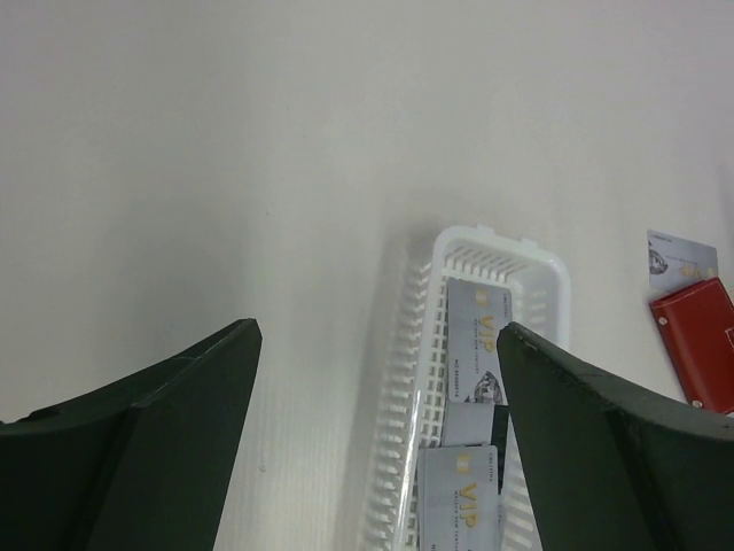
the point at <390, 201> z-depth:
32.6 cm
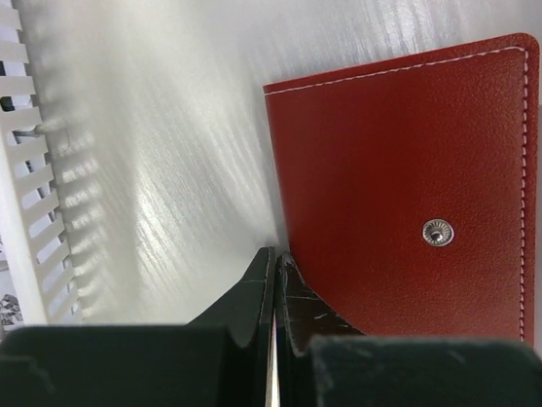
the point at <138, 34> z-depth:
12.4 cm
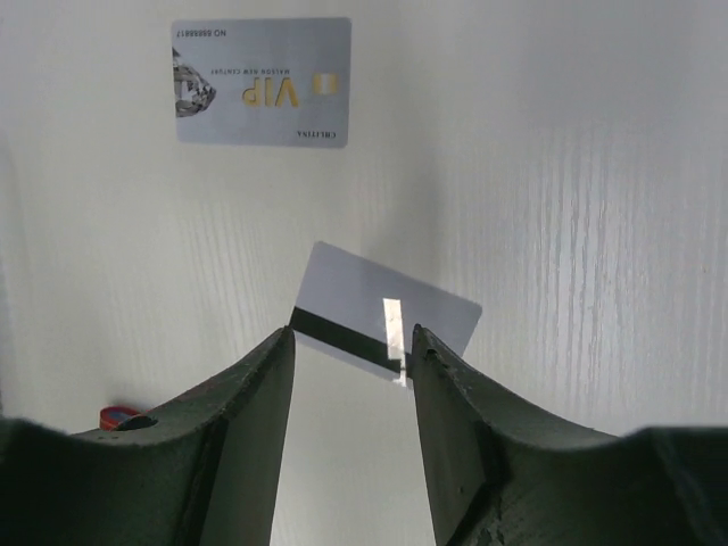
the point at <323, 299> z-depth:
22.1 cm
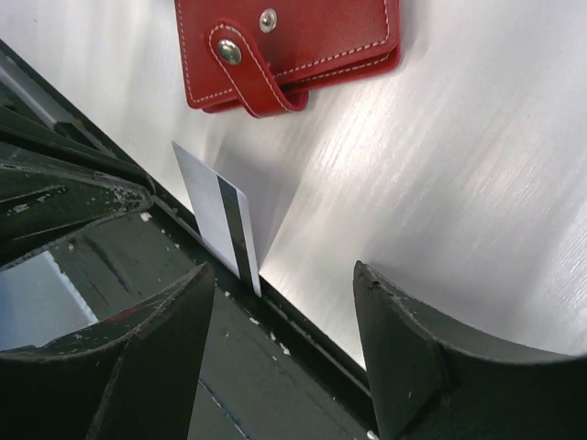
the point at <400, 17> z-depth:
12.9 cm
